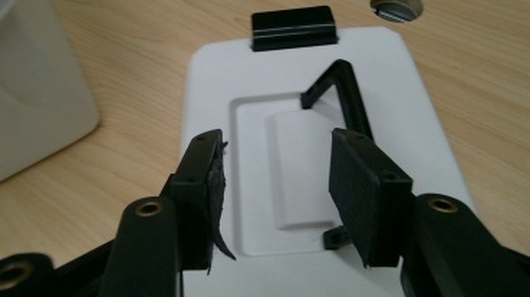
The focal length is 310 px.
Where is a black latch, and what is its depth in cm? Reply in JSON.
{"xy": [292, 27], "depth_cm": 24.4}
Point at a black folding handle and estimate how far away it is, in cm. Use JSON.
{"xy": [351, 92], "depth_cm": 17.6}
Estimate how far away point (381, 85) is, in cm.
22.7
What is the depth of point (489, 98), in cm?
24.2
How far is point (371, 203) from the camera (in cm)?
7.3
